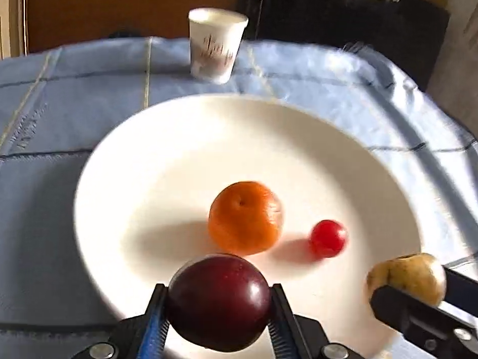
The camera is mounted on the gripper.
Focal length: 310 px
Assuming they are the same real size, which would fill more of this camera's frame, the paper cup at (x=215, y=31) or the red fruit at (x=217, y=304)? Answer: the red fruit
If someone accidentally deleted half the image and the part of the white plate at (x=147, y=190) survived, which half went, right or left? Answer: right
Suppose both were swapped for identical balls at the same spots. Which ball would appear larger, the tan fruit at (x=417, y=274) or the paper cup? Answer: the tan fruit
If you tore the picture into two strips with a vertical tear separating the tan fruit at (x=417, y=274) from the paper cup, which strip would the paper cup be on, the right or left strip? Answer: left
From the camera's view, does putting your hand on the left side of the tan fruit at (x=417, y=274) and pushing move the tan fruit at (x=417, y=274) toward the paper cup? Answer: no
